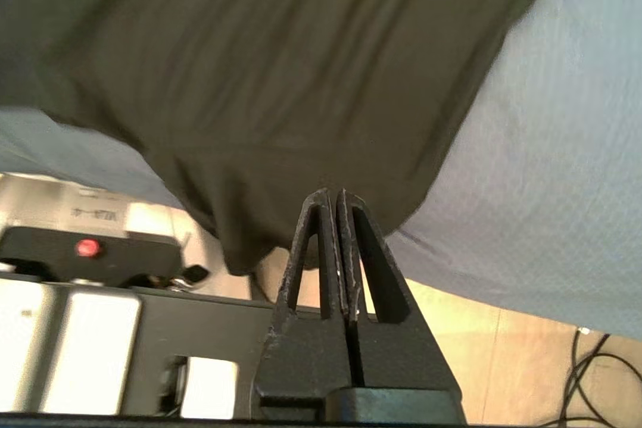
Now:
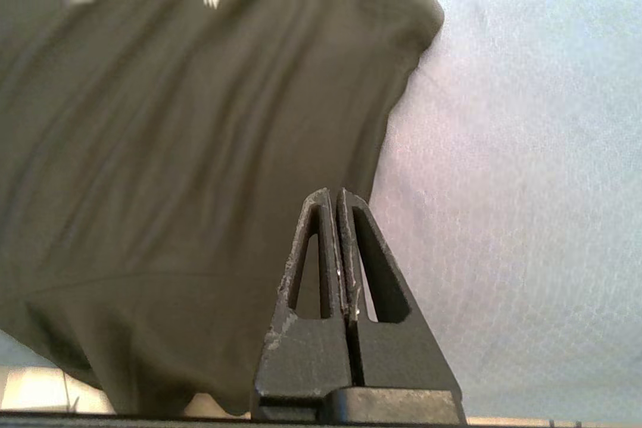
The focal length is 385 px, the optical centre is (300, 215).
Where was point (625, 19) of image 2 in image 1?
out of view
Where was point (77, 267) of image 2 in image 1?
[215, 135]
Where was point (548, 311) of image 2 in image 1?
[605, 236]
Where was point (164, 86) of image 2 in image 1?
out of view
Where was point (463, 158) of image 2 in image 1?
[570, 84]
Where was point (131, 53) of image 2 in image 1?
out of view
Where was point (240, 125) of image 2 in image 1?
[364, 26]
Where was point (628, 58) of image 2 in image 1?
out of view
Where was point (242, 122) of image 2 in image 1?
[366, 24]
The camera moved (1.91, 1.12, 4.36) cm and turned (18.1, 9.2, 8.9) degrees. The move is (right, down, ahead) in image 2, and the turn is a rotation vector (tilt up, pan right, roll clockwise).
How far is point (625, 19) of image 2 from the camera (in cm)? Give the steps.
In image 1: out of view, so can't triangulate
Estimated depth ≈ 24.3 cm
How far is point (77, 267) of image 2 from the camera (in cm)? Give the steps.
In image 1: (215, 135)
Lens distortion: small
Without the rotation = (215, 135) rotated by (-18.1, -9.2, -8.9) degrees = (146, 276)
Disparity in x = 146 - 77 = 69 px
Pixels from centre = 146 - 300 = -154 px
Depth = (focal length · move right - pixels from centre · move ahead) / disparity = (385 · 1.91 - (-154) · 4.36) / 69 = (735.35 - (-671.44)) / 69 = 1406.79 / 69 = 20.4 cm
